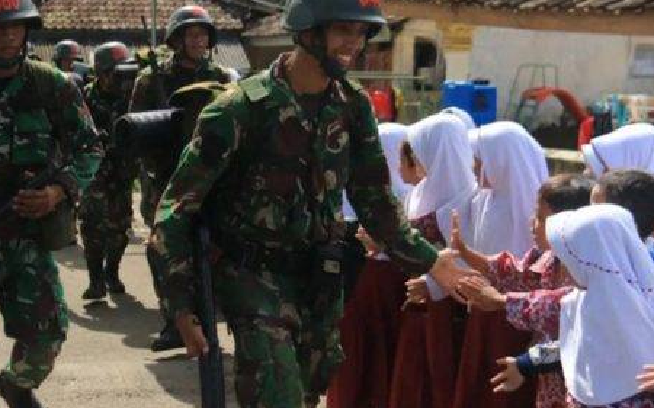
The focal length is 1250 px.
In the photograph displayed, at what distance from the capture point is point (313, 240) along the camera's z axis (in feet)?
13.1

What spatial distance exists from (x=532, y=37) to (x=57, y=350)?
1447 centimetres

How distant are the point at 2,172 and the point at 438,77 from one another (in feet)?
57.2

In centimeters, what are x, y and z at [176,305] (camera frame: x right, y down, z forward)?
(-46, 31, 378)

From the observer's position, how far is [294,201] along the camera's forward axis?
3.93 metres

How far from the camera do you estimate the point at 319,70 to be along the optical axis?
3999 mm

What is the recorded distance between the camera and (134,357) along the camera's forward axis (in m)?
7.06

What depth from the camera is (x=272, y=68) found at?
13.2 ft

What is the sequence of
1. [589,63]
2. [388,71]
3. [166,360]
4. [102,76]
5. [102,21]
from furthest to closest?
[102,21]
[388,71]
[589,63]
[102,76]
[166,360]

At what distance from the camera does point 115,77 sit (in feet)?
28.7

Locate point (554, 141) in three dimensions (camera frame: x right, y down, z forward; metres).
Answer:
(3.22, -0.89, 17.79)

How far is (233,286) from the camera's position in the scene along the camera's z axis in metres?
3.95

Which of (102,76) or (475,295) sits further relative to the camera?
(102,76)

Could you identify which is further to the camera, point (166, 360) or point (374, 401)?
point (166, 360)

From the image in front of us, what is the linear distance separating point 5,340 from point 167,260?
3.96 meters

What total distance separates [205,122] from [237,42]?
26.2 meters

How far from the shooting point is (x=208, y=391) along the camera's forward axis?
3.76m

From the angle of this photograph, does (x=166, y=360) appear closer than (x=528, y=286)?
No

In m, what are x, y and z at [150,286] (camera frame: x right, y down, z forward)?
(-1.32, 0.62, 9.31)

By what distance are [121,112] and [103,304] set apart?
1383 millimetres

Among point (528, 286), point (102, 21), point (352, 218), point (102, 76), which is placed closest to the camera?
point (528, 286)

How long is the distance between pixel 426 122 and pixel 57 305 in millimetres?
1697

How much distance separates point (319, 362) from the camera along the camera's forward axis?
415 centimetres
